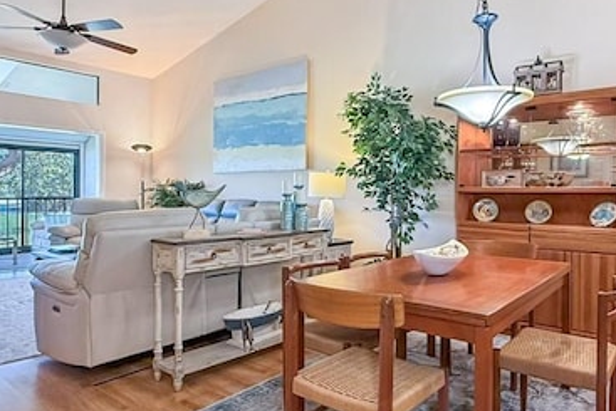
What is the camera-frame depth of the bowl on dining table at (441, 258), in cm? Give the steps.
Edge pixels: (418, 264), (468, 249)
Physical size parallel to the image plane ~ 24.5 cm
Apparent size = sqrt((468 - 418)**2 + (264 - 249)**2) = 52 px
Focal length ~ 460 px
Distance from the camera = focal length * physical size / apparent size = 460 * 24.5 / 52 = 216.7 cm
